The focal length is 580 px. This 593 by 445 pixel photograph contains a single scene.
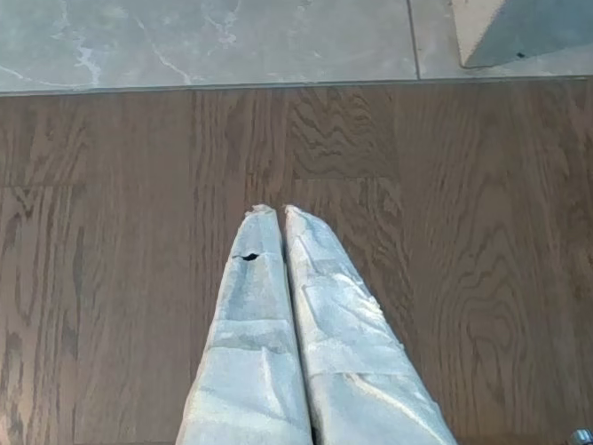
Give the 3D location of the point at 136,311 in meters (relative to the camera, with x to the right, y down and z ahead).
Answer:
(-0.184, 0.102, 0.639)

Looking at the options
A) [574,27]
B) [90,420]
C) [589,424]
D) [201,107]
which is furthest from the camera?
[574,27]

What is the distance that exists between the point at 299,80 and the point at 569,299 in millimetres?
418

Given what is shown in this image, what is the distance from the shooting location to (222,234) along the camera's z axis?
680 mm

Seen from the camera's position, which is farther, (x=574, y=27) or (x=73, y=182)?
(x=574, y=27)

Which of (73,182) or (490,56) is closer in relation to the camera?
(73,182)

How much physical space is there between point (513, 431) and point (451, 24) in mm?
519

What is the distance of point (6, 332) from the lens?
0.614 meters

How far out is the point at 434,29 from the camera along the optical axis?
2.651ft

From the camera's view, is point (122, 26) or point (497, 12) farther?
point (122, 26)

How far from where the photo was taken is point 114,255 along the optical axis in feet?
2.163

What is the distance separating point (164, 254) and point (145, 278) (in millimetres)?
36

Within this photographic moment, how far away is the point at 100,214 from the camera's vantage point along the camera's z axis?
0.675 metres

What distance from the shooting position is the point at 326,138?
2.425 ft

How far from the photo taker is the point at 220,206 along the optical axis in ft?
2.277

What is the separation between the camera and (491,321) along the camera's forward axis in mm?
680

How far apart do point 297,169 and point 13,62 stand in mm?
401

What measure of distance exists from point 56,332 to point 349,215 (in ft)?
1.207

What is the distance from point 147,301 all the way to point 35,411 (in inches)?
6.73

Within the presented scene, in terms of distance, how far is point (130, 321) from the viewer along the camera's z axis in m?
0.634

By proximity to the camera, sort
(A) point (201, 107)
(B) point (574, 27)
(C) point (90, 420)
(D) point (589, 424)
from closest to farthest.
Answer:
(C) point (90, 420) < (D) point (589, 424) < (A) point (201, 107) < (B) point (574, 27)

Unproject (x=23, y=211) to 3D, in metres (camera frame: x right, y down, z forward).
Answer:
(-0.331, -0.013, 0.666)

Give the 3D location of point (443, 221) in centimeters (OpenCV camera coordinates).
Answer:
(17.2, 0.0, 71.5)
